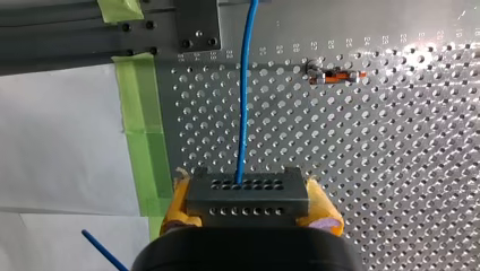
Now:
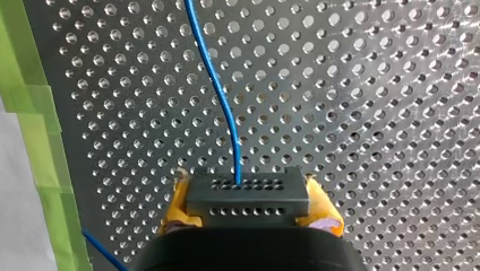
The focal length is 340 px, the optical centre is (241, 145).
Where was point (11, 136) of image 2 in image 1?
[140, 231]
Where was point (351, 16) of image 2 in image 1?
[375, 160]
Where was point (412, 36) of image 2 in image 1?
[414, 172]
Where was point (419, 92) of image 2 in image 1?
[422, 205]
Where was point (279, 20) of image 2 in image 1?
[329, 162]
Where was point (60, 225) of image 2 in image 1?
out of view
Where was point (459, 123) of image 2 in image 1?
[449, 225]
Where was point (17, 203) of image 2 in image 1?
out of view
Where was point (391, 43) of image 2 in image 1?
[401, 176]
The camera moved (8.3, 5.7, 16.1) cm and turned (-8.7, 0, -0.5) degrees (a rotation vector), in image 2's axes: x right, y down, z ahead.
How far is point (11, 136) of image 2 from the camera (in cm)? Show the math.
Same point in image 1: (140, 231)
Lens distortion: small
Without the rotation = (140, 231) rotated by (8.7, 0, 0.5) degrees = (142, 177)
Disparity in x = 142 - 11 = 131 px
Pixels from centre = 142 - 241 = -99 px
Depth = (focal length · move right - pixels from centre · move ahead) / disparity = (340 · 8.3 - (-99) · 16.1) / 131 = (2822 - (-1593.9)) / 131 = 4415.9 / 131 = 33.7 cm
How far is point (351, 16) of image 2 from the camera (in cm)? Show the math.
Same point in image 1: (375, 160)
Lens distortion: small
Without the rotation = (375, 160) rotated by (8.7, 0, 0.5) degrees = (376, 109)
Disparity in y = 109 - 16 = 93 px
Pixels from centre = 109 - 145 = -36 px
Depth = (focal length · move down - pixels from centre · move ahead) / disparity = (340 · 5.7 - (-36) · 16.1) / 93 = (1938 - (-579.6)) / 93 = 2517.6 / 93 = 27.1 cm
